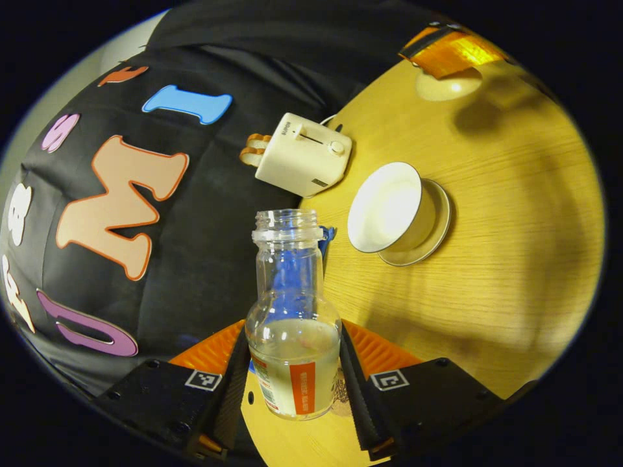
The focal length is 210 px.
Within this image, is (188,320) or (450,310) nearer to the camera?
(450,310)

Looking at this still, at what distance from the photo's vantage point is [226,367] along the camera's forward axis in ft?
0.235

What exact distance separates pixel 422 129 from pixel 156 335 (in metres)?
0.754

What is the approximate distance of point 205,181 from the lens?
0.446 meters

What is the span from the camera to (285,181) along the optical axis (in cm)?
46.6

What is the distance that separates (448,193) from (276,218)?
0.608ft

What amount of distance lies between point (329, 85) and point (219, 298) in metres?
0.747

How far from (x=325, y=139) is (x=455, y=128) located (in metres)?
0.245

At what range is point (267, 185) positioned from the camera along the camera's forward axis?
514 mm

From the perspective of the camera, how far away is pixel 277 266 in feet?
0.340

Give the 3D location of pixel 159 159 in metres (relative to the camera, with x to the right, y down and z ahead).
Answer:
(-0.371, -0.212, 0.385)

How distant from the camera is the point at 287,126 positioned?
340 millimetres

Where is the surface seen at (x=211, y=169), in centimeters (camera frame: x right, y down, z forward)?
(-24.7, -18.3, 45.3)

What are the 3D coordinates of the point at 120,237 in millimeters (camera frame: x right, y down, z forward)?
(-455, 7, 342)

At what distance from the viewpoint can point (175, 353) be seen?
389mm

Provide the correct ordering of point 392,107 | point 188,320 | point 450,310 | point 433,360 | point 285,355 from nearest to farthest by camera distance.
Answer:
point 433,360 → point 285,355 → point 450,310 → point 392,107 → point 188,320

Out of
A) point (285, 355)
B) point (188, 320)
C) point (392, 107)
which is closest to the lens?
point (285, 355)

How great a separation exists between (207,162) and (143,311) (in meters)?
0.466

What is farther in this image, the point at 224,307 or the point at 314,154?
the point at 224,307

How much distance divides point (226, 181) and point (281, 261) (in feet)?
1.464

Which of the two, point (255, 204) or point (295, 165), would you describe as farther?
point (255, 204)

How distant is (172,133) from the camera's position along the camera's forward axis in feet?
1.313

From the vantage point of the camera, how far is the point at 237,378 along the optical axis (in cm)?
7.4
